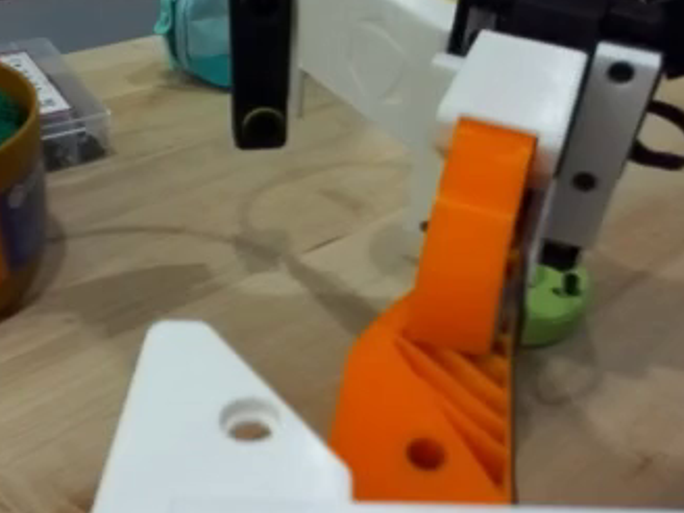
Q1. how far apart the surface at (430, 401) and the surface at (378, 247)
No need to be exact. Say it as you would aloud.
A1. Thirty-five centimetres.

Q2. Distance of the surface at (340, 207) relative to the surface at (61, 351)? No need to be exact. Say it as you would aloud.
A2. Twenty centimetres.

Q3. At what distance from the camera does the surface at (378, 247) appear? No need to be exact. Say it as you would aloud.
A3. Forty-six centimetres.

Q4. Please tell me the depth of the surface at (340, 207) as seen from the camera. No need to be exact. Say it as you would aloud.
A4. Forty-nine centimetres.

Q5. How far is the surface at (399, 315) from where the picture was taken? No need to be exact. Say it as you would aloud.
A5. Fourteen centimetres.

